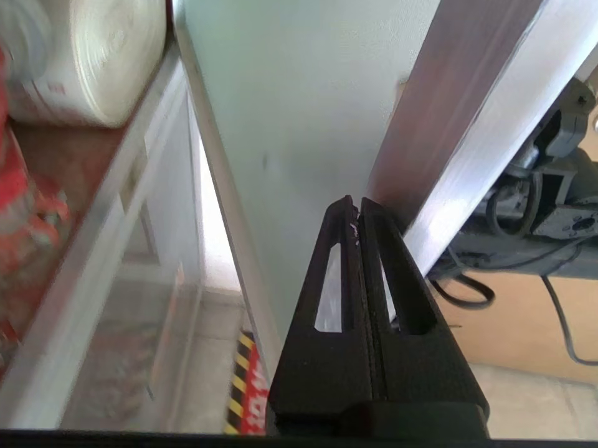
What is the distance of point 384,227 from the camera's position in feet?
0.387

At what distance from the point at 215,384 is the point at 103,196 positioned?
0.982m

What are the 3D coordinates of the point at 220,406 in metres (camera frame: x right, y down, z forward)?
(-0.235, 0.552, 1.216)

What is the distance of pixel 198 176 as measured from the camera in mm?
882

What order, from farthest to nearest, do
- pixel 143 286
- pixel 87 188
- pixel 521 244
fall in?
pixel 143 286
pixel 87 188
pixel 521 244

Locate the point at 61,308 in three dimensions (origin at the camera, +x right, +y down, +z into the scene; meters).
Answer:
(-0.201, 0.072, 0.349)

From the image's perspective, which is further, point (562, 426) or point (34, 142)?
point (562, 426)

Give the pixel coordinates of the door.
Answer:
(469, 125)

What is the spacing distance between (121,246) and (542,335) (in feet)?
4.151

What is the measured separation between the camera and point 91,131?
487 millimetres

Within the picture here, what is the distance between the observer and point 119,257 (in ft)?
1.562

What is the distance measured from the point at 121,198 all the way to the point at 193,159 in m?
0.399

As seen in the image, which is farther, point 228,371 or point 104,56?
point 228,371

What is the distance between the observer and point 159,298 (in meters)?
0.719

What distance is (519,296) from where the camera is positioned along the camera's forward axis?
1.084 m

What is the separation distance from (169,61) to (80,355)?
42.8cm

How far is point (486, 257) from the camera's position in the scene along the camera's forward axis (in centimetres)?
33.9

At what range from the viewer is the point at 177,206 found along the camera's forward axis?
2.545ft
